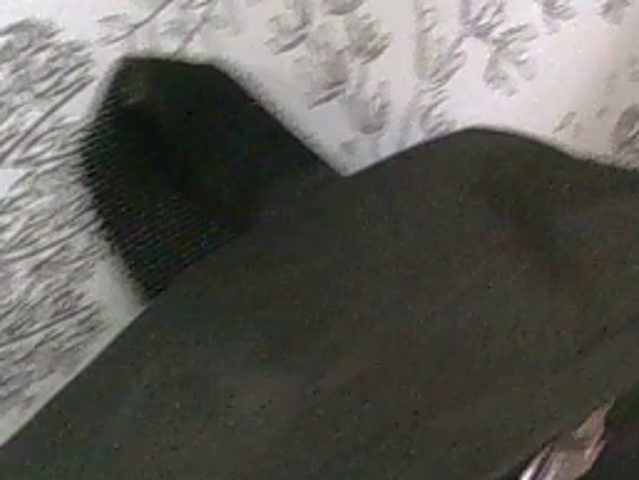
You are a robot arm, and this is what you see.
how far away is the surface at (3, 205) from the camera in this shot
170 millimeters
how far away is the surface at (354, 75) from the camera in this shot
217 millimeters
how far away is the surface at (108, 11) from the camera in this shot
179 millimeters
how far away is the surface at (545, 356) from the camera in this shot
104 millimeters
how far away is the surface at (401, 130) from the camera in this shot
227 millimeters
